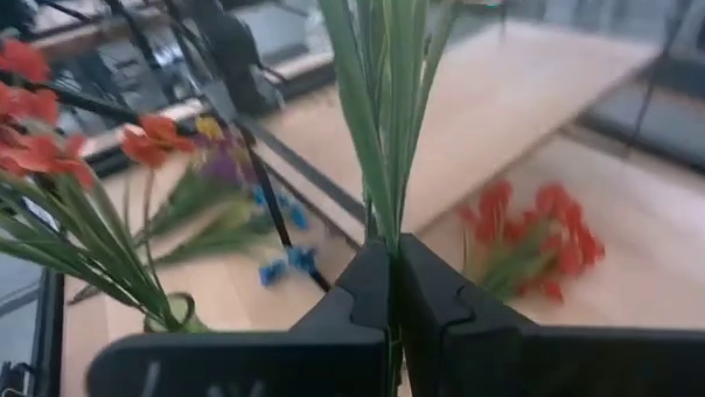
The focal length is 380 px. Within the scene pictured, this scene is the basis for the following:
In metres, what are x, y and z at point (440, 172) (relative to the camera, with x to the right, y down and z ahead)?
(0.070, -0.021, 0.302)

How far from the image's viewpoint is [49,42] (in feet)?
4.86

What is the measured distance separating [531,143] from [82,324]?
0.51m

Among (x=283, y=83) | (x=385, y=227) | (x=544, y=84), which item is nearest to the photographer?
(x=385, y=227)

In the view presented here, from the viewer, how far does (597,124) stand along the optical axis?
0.55 meters

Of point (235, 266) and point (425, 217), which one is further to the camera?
point (235, 266)

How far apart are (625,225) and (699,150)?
179mm

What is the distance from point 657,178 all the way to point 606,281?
0.632 feet

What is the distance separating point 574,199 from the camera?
46.0cm

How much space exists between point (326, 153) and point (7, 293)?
203.3cm

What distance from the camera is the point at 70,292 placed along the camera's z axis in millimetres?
474

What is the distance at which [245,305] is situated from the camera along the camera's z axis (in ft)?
1.36

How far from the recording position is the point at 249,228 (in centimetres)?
48.1

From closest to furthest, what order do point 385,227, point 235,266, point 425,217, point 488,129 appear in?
point 385,227 → point 425,217 → point 488,129 → point 235,266

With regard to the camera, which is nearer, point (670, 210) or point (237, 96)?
point (670, 210)

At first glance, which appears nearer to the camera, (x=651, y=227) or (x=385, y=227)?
(x=385, y=227)

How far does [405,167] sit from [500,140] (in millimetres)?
241

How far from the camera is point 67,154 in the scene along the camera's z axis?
0.20m

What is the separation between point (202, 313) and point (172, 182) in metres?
0.28

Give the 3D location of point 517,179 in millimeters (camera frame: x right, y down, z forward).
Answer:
(220, -26, 502)

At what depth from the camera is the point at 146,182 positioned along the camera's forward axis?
2.055ft

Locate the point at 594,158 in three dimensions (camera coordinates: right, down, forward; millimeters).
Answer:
(331, -55, 511)

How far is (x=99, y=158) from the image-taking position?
0.68m
